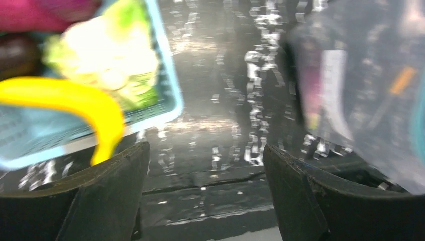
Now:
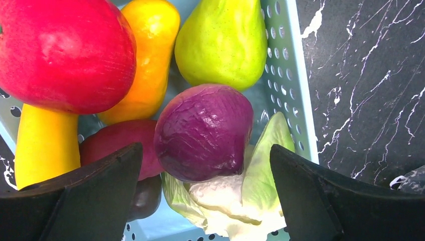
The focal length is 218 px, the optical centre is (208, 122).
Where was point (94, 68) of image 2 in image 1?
out of view
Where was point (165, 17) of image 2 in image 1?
out of view
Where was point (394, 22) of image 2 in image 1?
out of view
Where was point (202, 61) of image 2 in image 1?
out of view
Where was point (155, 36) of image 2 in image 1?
out of view
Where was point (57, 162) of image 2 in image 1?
out of view
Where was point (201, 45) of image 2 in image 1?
out of view
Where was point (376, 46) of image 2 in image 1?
out of view
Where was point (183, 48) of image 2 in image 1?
out of view
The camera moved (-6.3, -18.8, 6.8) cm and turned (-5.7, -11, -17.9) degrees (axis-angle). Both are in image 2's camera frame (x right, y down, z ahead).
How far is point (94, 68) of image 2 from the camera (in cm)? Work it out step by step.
Same point in image 1: out of view, so can't triangulate
Depth ≈ 11.2 cm
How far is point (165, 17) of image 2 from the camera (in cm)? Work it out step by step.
Same point in image 1: out of view, so can't triangulate
Depth ≈ 15.7 cm
